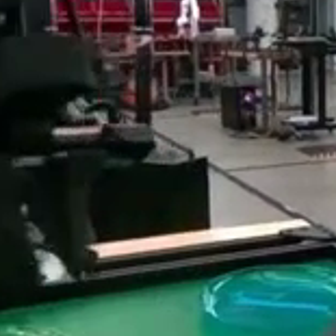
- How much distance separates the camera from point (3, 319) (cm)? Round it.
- 72 cm
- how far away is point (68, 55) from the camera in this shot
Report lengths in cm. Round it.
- 44 cm
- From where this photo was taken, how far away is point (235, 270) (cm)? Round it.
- 79 cm
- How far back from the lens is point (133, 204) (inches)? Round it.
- 113 in
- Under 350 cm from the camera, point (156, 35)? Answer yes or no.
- no
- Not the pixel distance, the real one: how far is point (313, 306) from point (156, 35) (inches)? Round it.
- 205 in
